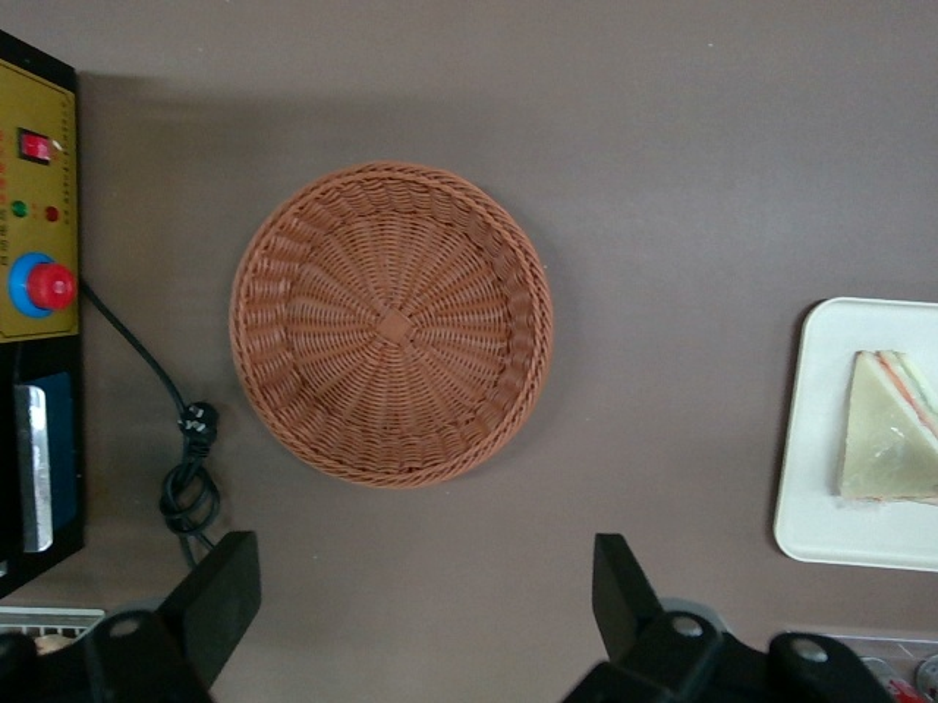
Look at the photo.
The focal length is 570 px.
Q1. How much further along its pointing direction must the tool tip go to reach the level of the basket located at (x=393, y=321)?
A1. Looking down the gripper's axis, the fingertips are behind the basket located at (x=393, y=321) by 39.7 cm.

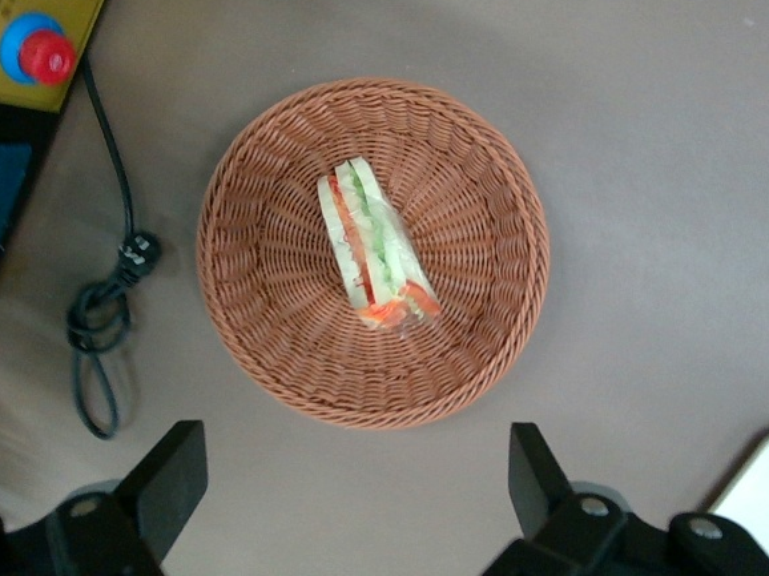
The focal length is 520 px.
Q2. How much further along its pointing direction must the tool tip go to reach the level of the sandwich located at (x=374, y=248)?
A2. Looking down the gripper's axis, the fingertips are behind the sandwich located at (x=374, y=248) by 21.6 cm.

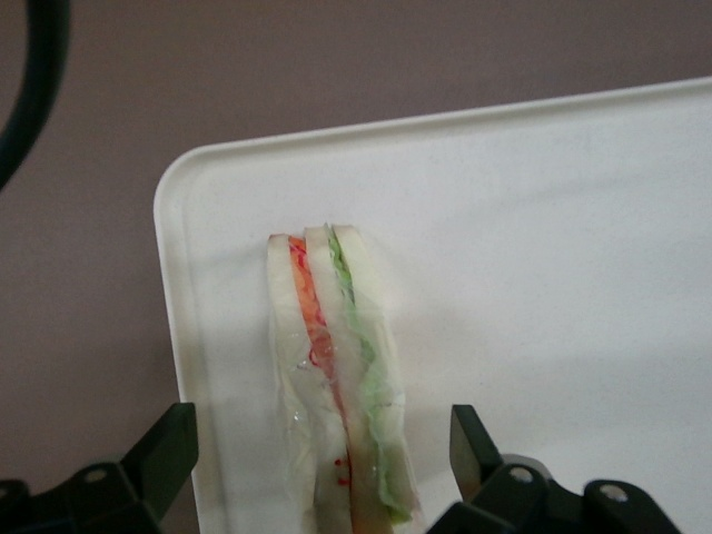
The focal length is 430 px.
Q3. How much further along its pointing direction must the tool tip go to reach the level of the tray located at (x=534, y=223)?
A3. Looking down the gripper's axis, the fingertips are behind the tray located at (x=534, y=223) by 7.7 cm.

